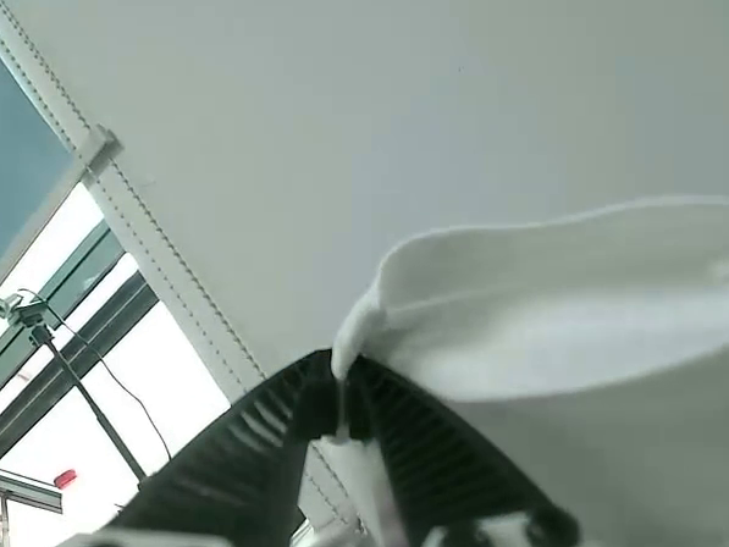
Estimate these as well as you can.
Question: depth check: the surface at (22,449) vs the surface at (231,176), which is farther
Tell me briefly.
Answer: I'd go with the surface at (22,449).

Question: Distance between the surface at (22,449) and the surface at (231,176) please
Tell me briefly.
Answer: It's about 125.0 cm.

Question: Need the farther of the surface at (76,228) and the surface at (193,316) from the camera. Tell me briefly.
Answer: The surface at (76,228) lies farther out.

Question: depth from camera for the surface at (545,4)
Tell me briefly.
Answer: The camera is 42.8 cm from the surface at (545,4).

